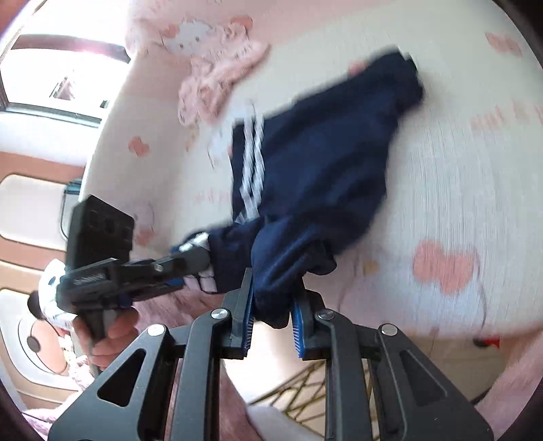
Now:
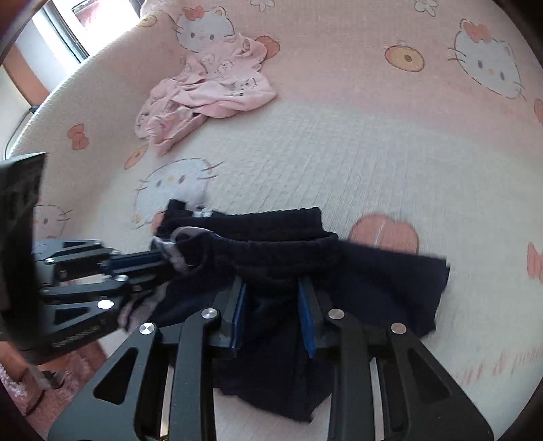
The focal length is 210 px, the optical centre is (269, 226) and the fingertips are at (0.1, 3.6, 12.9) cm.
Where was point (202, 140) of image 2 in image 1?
[237, 97]
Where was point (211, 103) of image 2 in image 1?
[229, 71]
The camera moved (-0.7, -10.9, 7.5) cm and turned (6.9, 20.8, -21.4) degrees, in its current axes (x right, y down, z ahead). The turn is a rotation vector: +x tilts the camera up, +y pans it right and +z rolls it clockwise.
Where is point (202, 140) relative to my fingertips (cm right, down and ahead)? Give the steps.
Match in image 1: (237, 97)
Lens distortion: too large to triangulate
Depth ~ 21.6 cm
Right of the camera ~ -7.6 cm
Down from the camera ~ -9.7 cm
Offset = (right, down, depth) - fingertips = (-7.6, -9.7, 21.6) - (0.1, 3.6, 12.9) = (-7.7, -13.3, 8.7) cm
Is that point where the fingertips would close? no
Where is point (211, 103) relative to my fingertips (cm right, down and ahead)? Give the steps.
Match in image 1: (229, 71)
Lens distortion: too large to triangulate
Depth ~ 22.4 cm
Right of the camera ~ -7.3 cm
Down from the camera ~ -15.4 cm
Offset = (right, down, depth) - fingertips = (-7.3, -15.4, 22.4) - (0.1, 3.6, 12.9) = (-7.4, -19.0, 9.5) cm
Is that point where the fingertips would close? no
